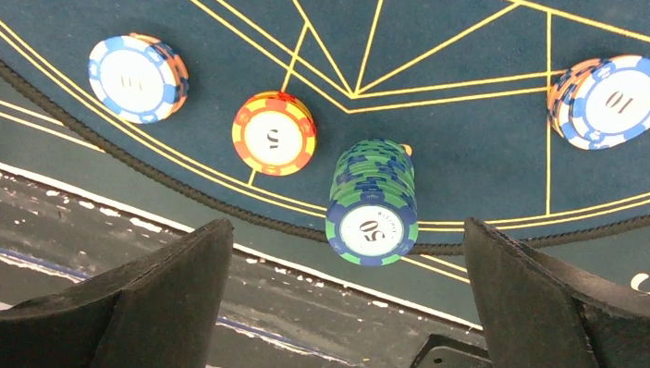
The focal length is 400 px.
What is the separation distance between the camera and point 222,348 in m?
0.30

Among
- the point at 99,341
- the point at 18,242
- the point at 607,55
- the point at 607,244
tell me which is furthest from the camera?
the point at 18,242

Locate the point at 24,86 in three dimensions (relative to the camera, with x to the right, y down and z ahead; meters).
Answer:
(-0.154, -0.050, 0.213)

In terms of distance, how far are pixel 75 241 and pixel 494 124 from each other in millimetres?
266

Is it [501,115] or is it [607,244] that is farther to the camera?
[607,244]

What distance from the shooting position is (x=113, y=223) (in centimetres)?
25.9

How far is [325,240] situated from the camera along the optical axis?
0.24 meters

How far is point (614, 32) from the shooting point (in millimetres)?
168

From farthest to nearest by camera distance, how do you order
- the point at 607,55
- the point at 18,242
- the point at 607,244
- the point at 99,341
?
the point at 18,242
the point at 607,244
the point at 607,55
the point at 99,341

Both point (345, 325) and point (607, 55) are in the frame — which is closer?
point (607, 55)

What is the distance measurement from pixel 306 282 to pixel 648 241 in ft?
0.69

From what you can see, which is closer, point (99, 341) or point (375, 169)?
point (99, 341)

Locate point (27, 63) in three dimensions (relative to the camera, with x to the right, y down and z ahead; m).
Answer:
(-0.149, -0.061, 0.208)

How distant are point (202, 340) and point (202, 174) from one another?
122mm

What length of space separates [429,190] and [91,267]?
229 mm

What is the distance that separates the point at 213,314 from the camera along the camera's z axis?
0.13 metres

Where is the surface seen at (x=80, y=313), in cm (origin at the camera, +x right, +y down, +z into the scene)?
(-4.3, 2.3, 7.3)

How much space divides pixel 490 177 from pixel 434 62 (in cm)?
7.1

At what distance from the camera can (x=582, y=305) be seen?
69 mm

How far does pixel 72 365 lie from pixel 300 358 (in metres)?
0.25

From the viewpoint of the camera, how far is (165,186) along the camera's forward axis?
23.7 cm

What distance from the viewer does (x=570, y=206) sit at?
8.44 inches

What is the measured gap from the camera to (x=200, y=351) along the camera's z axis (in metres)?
0.12
